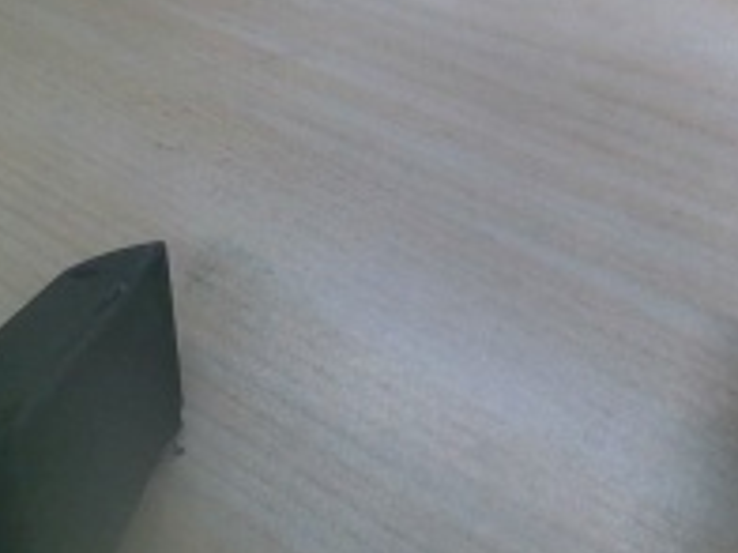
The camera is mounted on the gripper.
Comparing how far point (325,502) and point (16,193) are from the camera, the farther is point (16,193).
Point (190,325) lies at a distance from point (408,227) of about 0.033 m.
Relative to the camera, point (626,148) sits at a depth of 0.122 m.
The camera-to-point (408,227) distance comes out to 0.118 m.
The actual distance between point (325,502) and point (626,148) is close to 0.068 m.
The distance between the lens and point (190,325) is 0.113 m.
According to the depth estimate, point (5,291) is 0.116 m from the camera.
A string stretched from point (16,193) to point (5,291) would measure 0.016 m.
